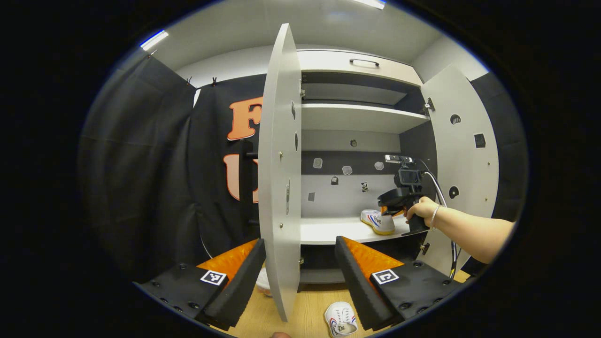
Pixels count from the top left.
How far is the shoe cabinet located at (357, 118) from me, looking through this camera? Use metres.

0.471 metres.

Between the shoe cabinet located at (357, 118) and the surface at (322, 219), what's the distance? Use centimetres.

45.0 centimetres.

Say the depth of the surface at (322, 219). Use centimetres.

55.7 centimetres.

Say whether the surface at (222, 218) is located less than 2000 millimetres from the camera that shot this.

Yes.

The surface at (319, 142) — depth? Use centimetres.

62.0 centimetres.

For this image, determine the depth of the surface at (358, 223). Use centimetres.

48.6 centimetres.

